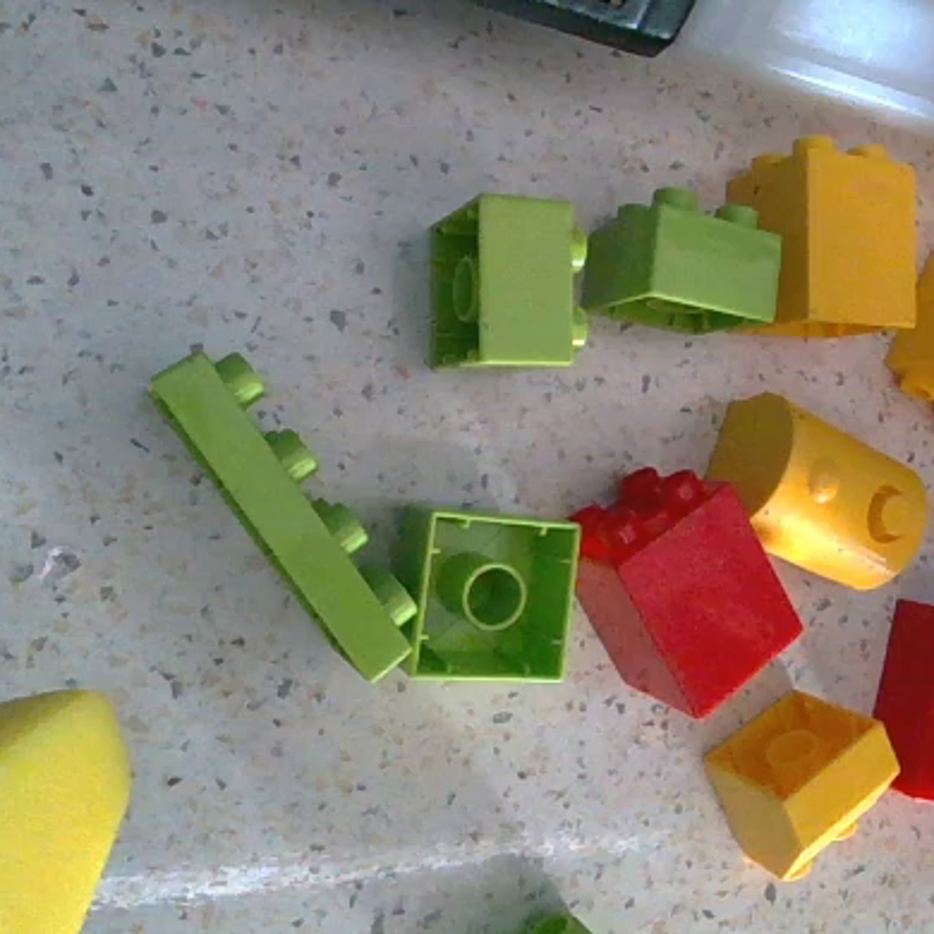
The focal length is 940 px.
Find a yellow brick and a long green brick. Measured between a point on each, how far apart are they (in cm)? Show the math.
Yellow brick: at (805, 767), depth ≈ 20.6 cm
Long green brick: at (312, 540), depth ≈ 15.7 cm
Difference across the image ≈ 11.2 cm
Depth difference = 20.6 - 15.7 = 4.9 cm
Straight-line distance = √(difference across the image² + depth difference²) = √(11.2² + 4.9²) = 12.2 cm
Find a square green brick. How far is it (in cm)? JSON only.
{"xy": [678, 269], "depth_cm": 18.9}
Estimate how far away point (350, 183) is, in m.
0.193
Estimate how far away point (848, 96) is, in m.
0.210
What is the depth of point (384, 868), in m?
0.192
